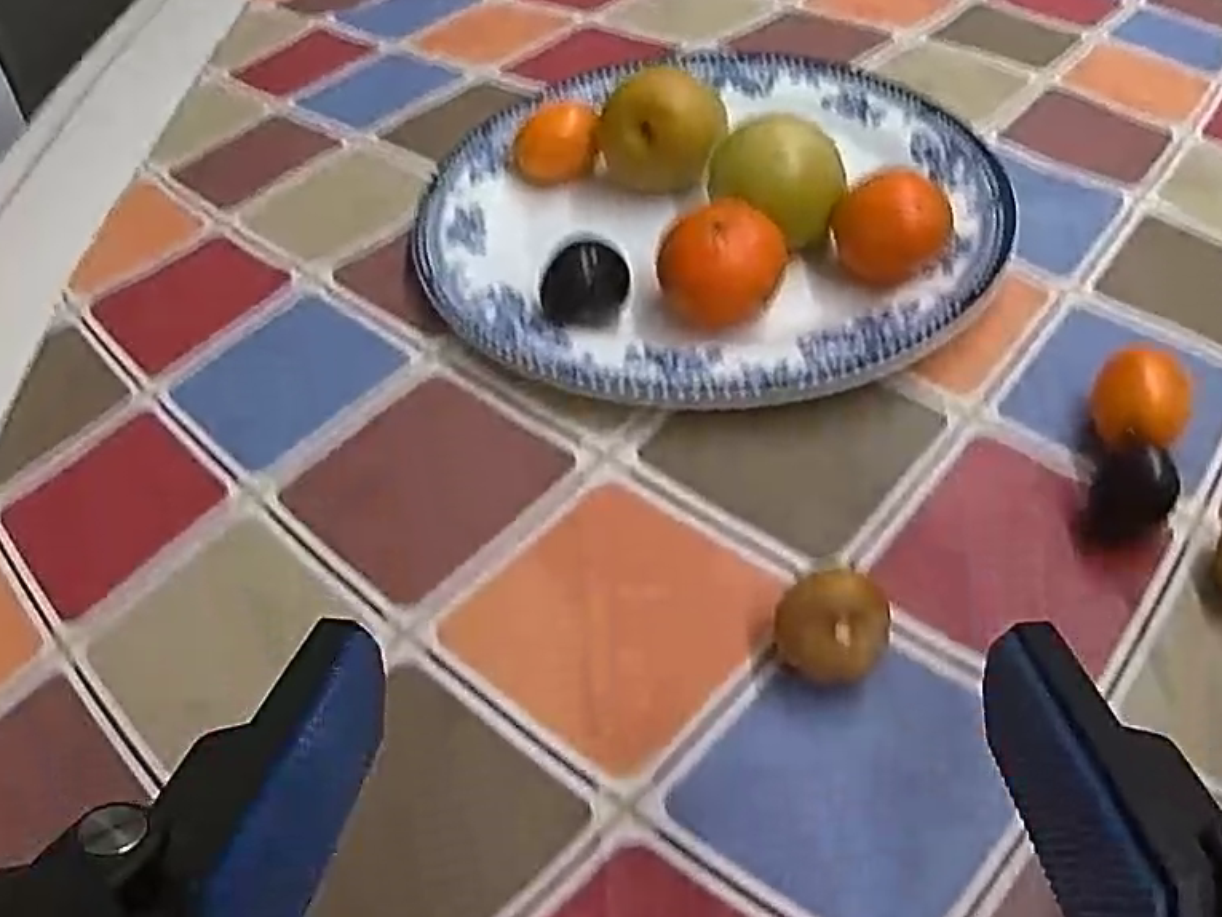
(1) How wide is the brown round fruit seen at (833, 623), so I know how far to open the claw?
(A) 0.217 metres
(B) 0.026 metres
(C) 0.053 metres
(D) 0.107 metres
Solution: B
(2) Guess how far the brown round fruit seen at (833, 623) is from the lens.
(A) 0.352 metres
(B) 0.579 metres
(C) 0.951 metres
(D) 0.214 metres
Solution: D
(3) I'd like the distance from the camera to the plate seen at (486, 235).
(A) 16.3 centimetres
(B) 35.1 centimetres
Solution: B
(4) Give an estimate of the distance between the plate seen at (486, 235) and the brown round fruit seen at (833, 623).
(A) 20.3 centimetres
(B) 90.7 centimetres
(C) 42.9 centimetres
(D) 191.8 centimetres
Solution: A
